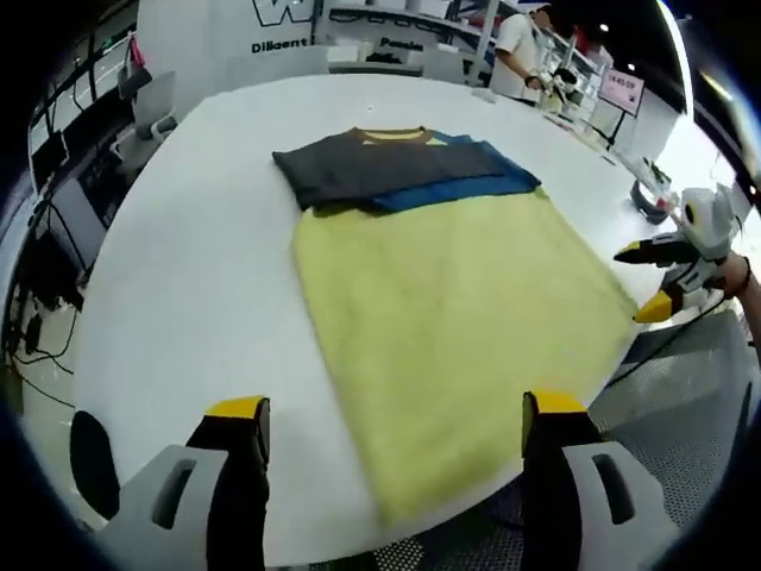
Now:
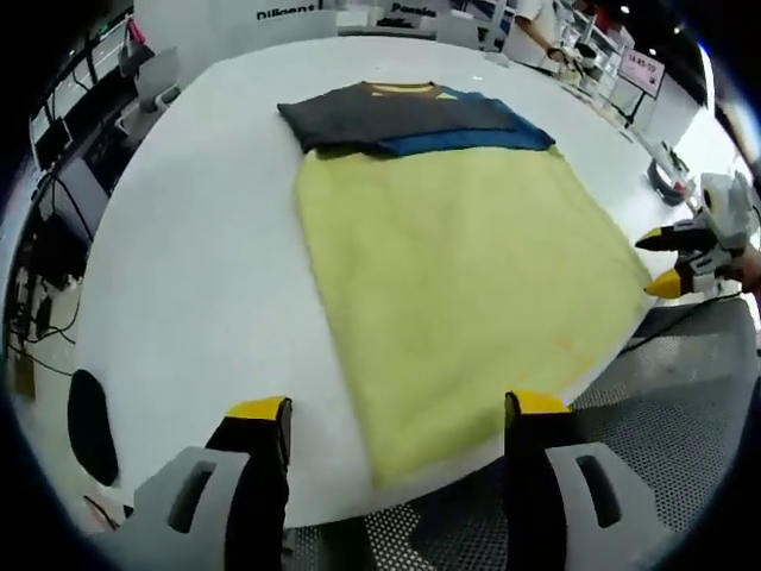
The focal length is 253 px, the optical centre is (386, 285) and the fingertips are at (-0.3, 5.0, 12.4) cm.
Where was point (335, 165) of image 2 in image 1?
[332, 223]
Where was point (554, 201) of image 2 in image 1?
[541, 243]
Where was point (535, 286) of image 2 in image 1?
[523, 331]
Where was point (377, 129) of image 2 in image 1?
[371, 183]
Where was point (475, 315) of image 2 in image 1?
[467, 364]
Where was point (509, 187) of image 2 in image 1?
[498, 237]
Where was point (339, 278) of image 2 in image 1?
[337, 332]
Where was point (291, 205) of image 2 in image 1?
[290, 263]
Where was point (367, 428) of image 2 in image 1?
[369, 462]
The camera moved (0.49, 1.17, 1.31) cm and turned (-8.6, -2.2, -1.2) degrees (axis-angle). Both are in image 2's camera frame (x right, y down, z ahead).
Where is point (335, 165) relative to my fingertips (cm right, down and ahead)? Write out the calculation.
Match in image 1: (332, 223)
Lens distortion: too large to triangulate
Estimated depth: about 19.5 cm
Right of the camera: about -4.3 cm
Down from the camera: about -10.2 cm
From the fingertips = (right, down, depth) - fingertips = (-4.3, -10.2, 19.5) - (-0.3, 5.0, 12.4) = (-4.0, -15.2, 7.1) cm
If I closed now, would that point be between the fingertips? no
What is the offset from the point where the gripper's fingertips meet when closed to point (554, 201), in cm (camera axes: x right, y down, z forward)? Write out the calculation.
Match in image 1: (541, 243)
Lens distortion: too large to triangulate
Estimated depth: about 21.5 cm
Right of the camera: about 18.0 cm
Down from the camera: about -8.9 cm
From the fingertips = (right, down, depth) - fingertips = (18.0, -8.9, 21.5) - (-0.3, 5.0, 12.4) = (18.3, -13.9, 9.1) cm
If I closed now, would that point be between the fingertips? no
